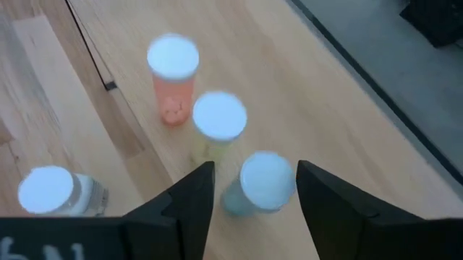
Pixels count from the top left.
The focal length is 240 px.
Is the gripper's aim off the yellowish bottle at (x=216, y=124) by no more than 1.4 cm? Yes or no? No.
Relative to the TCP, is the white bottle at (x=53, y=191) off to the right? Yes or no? No.
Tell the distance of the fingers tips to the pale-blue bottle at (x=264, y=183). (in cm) 1.0 cm.
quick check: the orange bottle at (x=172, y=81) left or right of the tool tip Left.
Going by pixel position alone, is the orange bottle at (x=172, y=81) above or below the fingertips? Above.
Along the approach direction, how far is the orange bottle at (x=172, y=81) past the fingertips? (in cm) 2.8 cm.
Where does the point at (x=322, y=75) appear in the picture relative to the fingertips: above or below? Above.
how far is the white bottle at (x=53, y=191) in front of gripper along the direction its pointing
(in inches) 2.7 in.
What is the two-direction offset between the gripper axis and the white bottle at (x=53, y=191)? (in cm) 16.3 cm to the left, 5.8 cm down.
